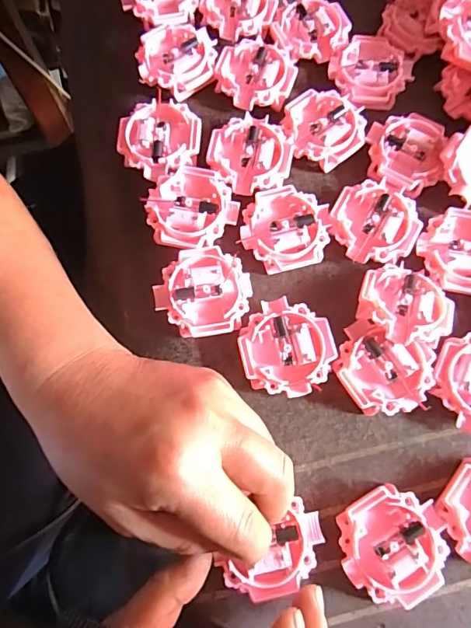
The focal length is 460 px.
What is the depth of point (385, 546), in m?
0.229
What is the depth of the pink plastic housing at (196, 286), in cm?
27.0
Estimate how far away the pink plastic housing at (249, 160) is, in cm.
29.5
